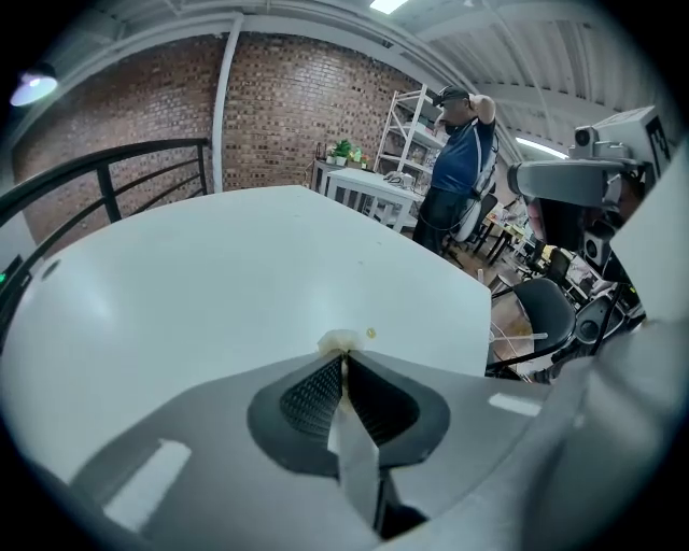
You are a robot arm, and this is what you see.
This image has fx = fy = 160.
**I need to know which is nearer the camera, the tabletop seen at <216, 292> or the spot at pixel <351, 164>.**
The tabletop seen at <216, 292>.

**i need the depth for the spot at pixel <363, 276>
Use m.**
0.201 m.

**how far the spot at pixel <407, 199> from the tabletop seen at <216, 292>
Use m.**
1.065 m.

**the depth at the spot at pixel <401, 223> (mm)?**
1045 mm.

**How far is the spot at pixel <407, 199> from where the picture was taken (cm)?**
94.2 cm.

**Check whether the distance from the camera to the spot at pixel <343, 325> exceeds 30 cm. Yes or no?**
No.

